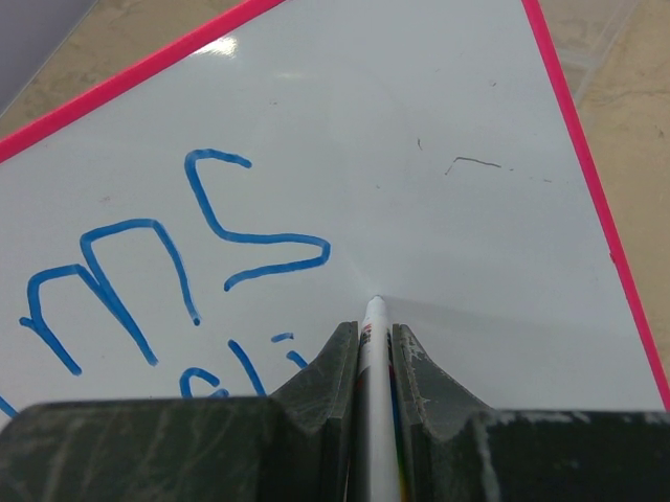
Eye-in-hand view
the marker located at (x=375, y=323) camera depth: 0.146 m
point (x=324, y=89) camera depth: 0.159 m
point (x=89, y=305) camera depth: 0.176 m
point (x=656, y=177) camera depth: 0.312 m
point (x=297, y=164) camera depth: 0.167 m
point (x=34, y=150) camera depth: 0.159 m
proximity winner point (x=589, y=116) vs point (x=182, y=276): point (x=182, y=276)
direct distance the marker located at (x=375, y=323)–point (x=297, y=164): 0.064 m
